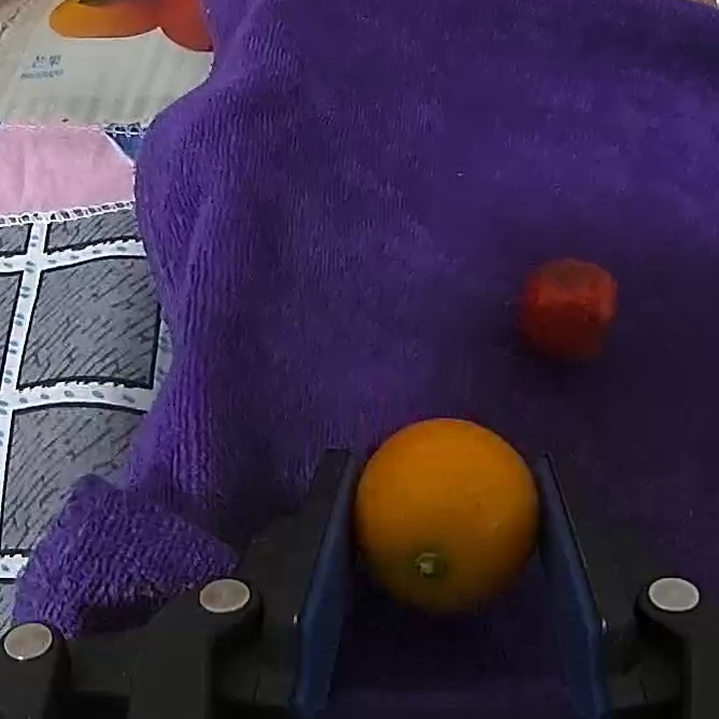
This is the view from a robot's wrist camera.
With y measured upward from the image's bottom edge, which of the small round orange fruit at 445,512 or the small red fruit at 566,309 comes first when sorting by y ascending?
the small round orange fruit
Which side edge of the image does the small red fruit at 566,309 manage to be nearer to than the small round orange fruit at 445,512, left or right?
right
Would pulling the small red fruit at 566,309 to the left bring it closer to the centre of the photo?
yes
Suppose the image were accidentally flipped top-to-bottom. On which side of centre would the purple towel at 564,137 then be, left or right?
right
